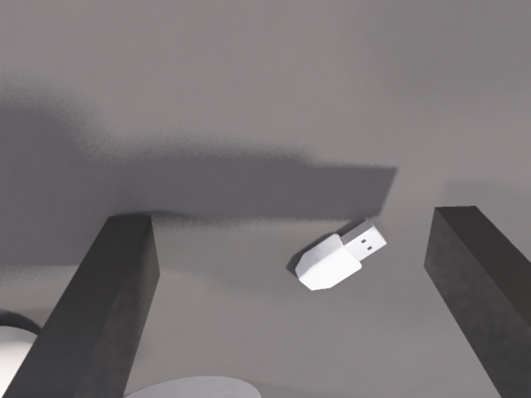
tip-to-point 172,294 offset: 4 centimeters left, then 3 centimeters down, then 1 centimeter forward.
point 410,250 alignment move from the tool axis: 5 centimeters right, then 3 centimeters down.
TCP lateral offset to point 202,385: 3 centimeters left.
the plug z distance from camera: 15 centimeters.
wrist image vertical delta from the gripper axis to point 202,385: 9 centimeters down.
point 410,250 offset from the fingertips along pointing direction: 3 centimeters.
